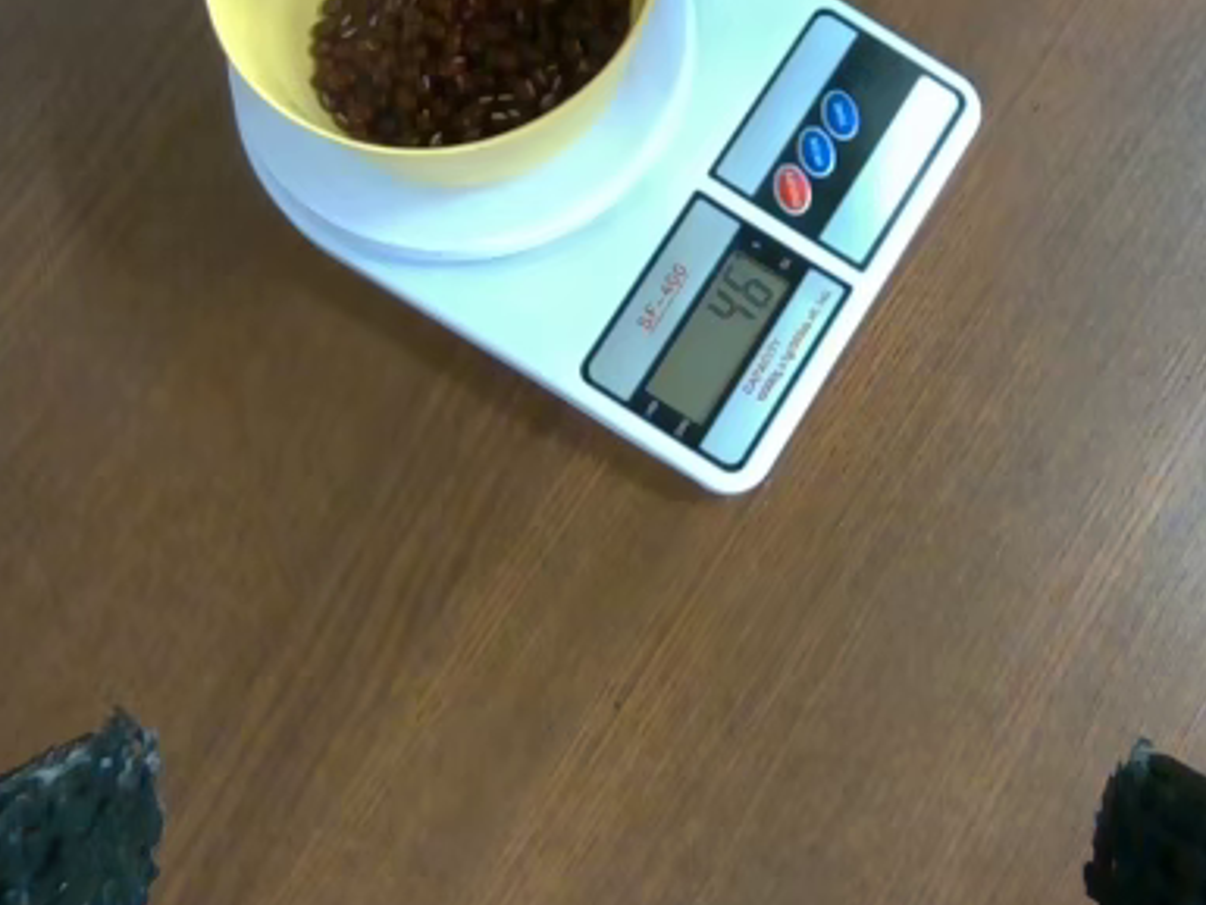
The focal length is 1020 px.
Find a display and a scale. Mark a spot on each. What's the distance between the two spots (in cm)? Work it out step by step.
Display: at (737, 311), depth ≈ 30.4 cm
Scale: at (659, 270), depth ≈ 30.4 cm
Offset in the image plane ≈ 2.6 cm
Depth offset = 30.4 - 30.4 = 0.0 cm
Straight-line distance = sqrt(offset in the image plane^2 + depth offset^2) = sqrt(2.6^2 + 0.0^2) = 2.6 cm
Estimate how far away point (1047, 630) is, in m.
0.299
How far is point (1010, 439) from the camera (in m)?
0.311
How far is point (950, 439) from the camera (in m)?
0.312
